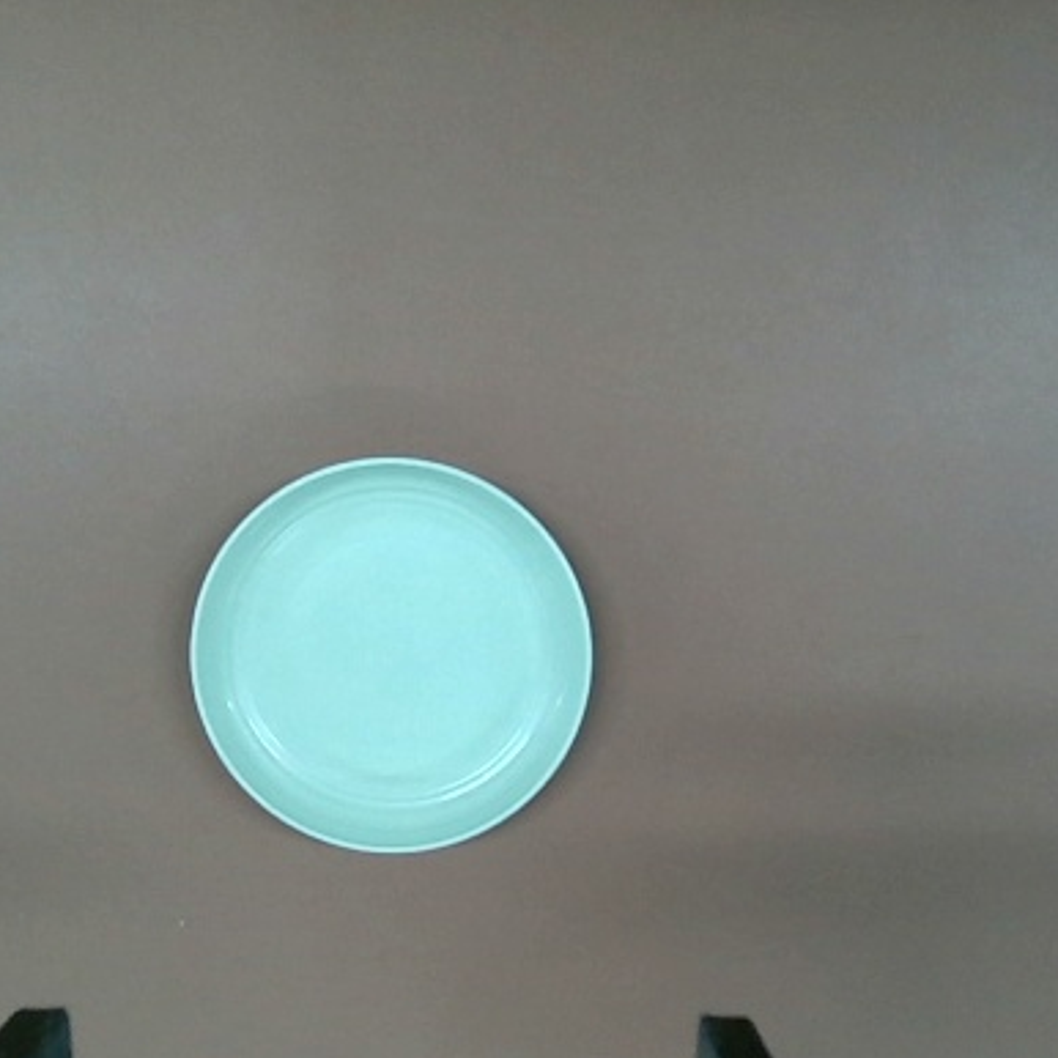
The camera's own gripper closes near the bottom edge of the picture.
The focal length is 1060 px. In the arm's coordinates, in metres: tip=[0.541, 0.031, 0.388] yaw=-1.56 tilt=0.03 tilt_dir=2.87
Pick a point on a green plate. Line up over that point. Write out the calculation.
Green plate: at (393, 629)
Going straight down, the gripper lands at: (442, 660)
Offset right in the image ≈ -0.025 m
Offset up in the image ≈ 0.016 m
Image right, in the arm's axes = (cos(yaw), sin(yaw)) = (cos(-1.56), sin(-1.56)) = (0.011, -1.000)
Image up, in the arm's axes = (-sin(yaw), cos(yaw)) = (1.000, 0.011)
Move = offset right × image right + offset up × image up = -0.025 × (0.011, -1.000) + 0.016 × (1.000, 0.011) = (0.016, 0.025) m
Goal = tip + move = (0.541, 0.031) + (0.016, 0.025) = (0.557, 0.056) m
Length of the move = √(0.016² + 0.025²) = 0.030 m
Lined up before moving (within 0.02 m)? 0.030 ≥ 0.02, so no
